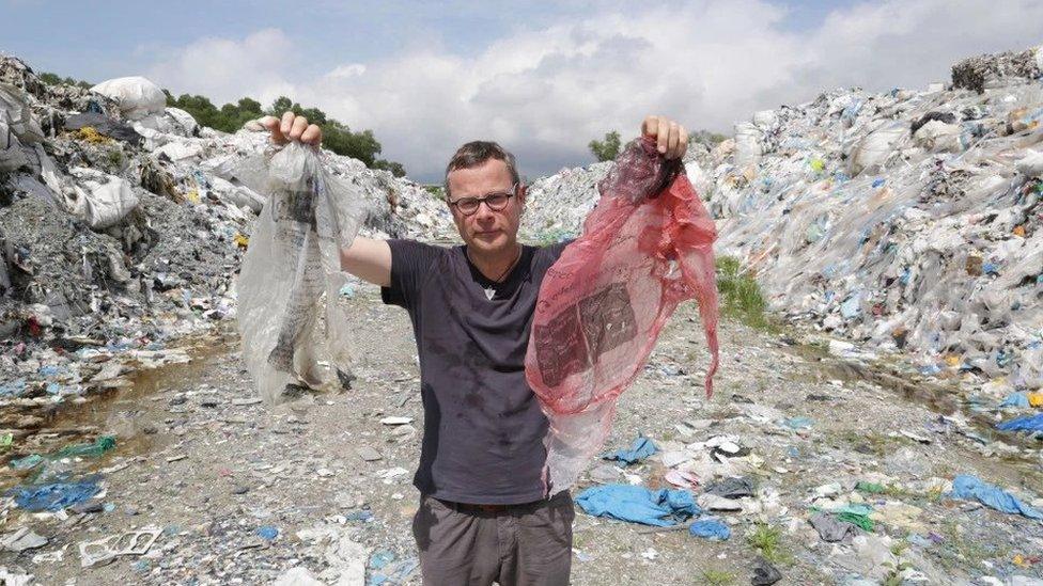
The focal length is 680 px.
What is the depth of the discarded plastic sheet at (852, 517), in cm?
328.9
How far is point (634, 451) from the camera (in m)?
4.012
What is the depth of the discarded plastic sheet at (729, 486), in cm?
358.2
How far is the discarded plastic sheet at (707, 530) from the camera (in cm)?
318.0
